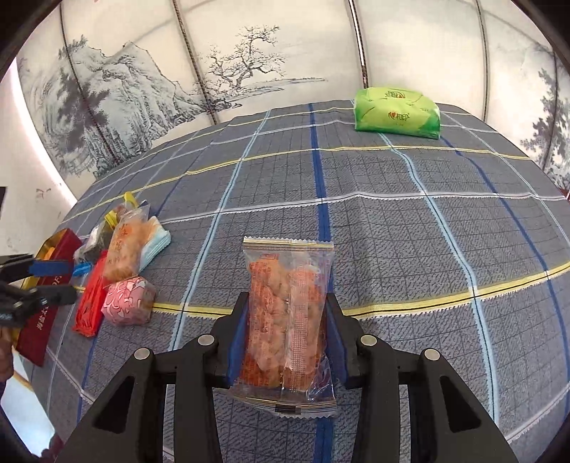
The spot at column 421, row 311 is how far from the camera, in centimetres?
Estimated at 11.0 centimetres.
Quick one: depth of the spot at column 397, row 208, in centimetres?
Maybe 17.2 centimetres.
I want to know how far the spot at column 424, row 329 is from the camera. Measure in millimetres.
Close to 102 millimetres.
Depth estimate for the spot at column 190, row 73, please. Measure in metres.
Around 0.494 metres.
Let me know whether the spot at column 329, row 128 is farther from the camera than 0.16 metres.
yep
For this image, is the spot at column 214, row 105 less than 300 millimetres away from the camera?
nope
